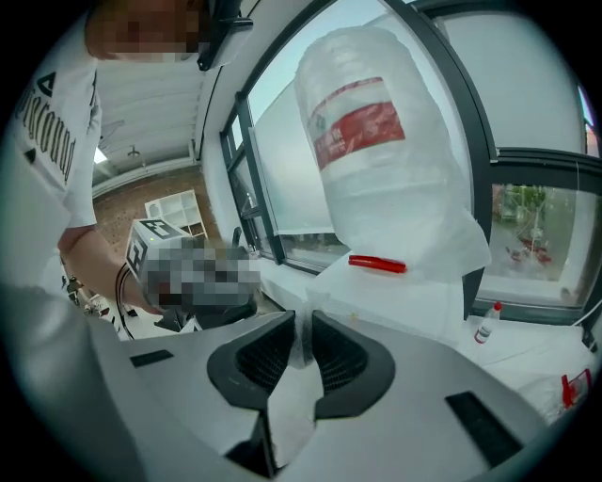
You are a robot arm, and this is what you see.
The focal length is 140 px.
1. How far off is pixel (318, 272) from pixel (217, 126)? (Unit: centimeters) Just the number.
266.1
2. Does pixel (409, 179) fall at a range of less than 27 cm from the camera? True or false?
True.
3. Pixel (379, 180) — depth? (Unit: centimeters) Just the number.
16.1
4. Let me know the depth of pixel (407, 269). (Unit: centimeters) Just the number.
18.9
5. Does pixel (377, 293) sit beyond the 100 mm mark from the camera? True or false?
True.
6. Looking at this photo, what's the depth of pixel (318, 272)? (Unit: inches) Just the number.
48.6
